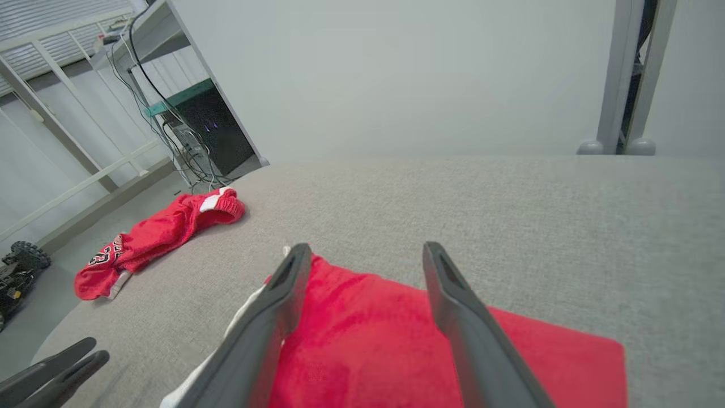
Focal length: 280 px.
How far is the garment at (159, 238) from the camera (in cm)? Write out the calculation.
True size ≈ 23.4 cm
Endpoints: (75, 291), (235, 191)
Size in the image = sqrt((235 - 75)^2 + (291 - 191)^2) = 189 px
Distance = focal length * true size / size in the image = 280 * 23.4 / 189 = 34.7 cm
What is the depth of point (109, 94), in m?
2.09
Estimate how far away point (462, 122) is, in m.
0.58
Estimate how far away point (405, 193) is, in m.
0.30
